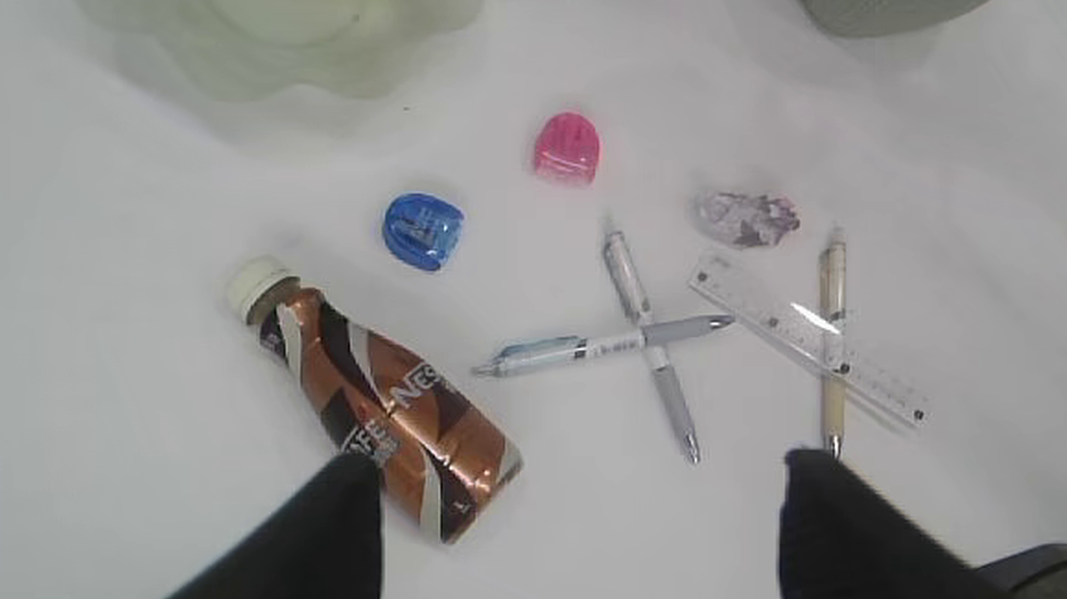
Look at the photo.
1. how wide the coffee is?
5.2 centimeters
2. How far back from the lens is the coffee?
41.4 centimeters
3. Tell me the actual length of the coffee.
16.4 centimeters
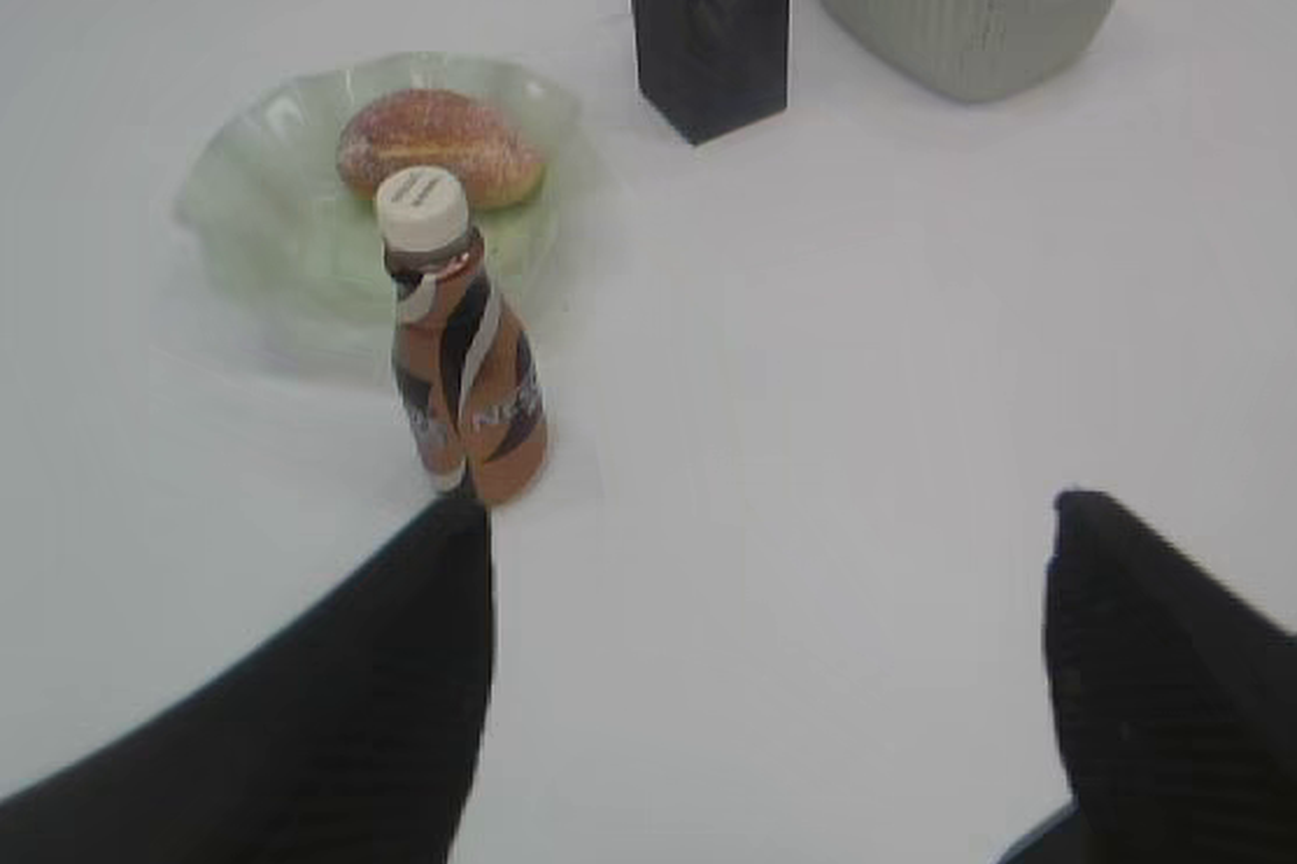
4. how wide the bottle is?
5.1 centimeters
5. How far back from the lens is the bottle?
46.0 centimeters
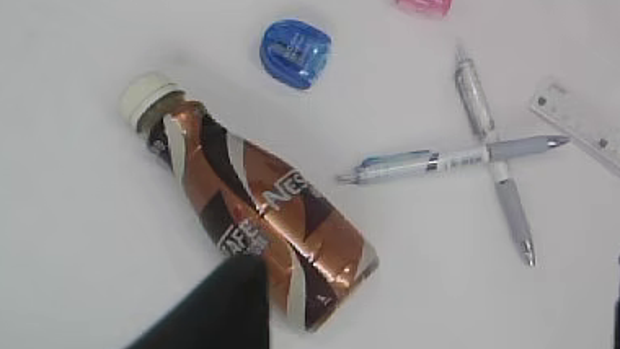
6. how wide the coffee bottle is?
5.3 centimeters
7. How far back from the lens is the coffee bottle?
41.3 centimeters
